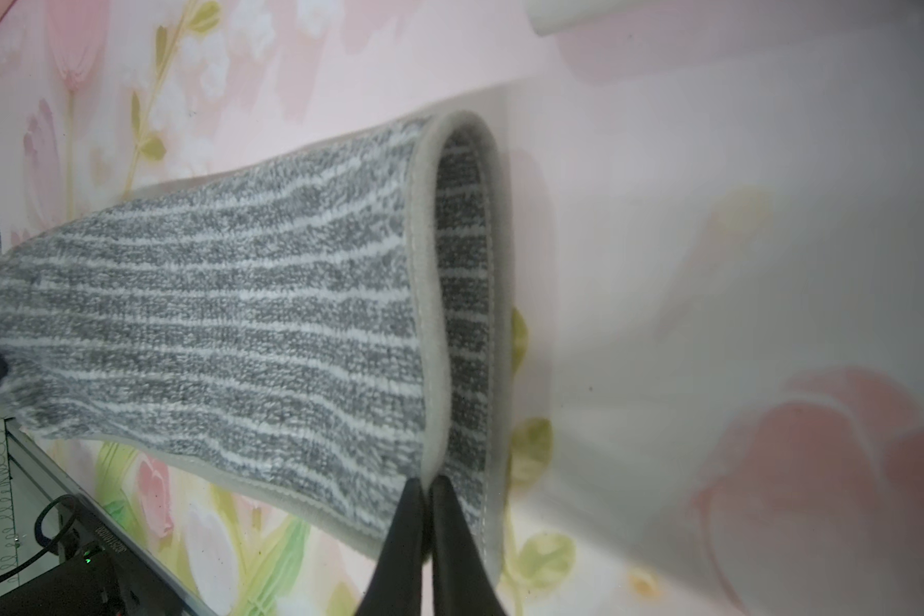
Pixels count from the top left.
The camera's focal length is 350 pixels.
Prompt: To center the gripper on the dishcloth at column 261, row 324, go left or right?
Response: Left

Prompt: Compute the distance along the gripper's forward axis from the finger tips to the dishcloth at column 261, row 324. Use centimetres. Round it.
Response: 6 centimetres

